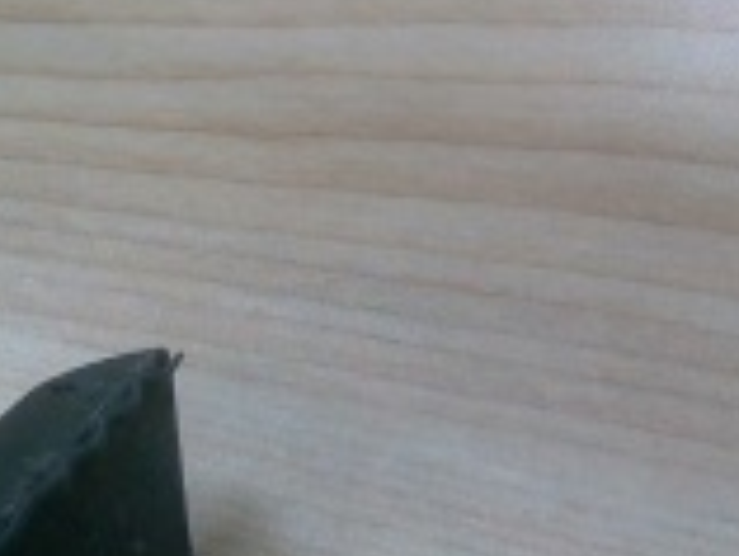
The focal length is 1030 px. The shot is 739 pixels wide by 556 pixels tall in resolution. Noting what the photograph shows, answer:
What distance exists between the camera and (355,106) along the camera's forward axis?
133mm

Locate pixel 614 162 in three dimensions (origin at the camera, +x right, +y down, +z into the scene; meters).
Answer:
(0.030, -0.014, 0.123)

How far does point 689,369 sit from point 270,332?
4.6 centimetres

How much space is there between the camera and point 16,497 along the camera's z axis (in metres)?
0.067

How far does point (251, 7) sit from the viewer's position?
145 millimetres

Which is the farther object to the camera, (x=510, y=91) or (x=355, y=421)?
(x=510, y=91)

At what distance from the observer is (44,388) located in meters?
0.084

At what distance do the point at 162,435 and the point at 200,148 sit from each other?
55 mm

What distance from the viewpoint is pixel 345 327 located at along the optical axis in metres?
0.116

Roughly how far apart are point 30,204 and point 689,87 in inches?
3.26

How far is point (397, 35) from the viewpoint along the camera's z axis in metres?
0.139

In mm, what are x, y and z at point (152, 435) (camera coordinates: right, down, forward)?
(-17, 13, 84)

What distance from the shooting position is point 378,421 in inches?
4.30

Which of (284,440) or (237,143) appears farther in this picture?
(237,143)

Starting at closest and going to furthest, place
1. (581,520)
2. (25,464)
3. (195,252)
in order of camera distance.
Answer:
1. (25,464)
2. (581,520)
3. (195,252)

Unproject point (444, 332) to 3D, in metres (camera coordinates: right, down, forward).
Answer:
(0.009, 0.006, 0.114)

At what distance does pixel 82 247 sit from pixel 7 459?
57 millimetres

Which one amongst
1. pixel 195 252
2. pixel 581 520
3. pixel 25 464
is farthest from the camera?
pixel 195 252

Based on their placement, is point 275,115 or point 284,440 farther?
point 275,115

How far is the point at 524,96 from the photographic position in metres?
0.130

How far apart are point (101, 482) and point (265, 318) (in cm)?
4.4

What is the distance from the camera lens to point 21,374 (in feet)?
0.389

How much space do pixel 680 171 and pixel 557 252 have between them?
0.062ft
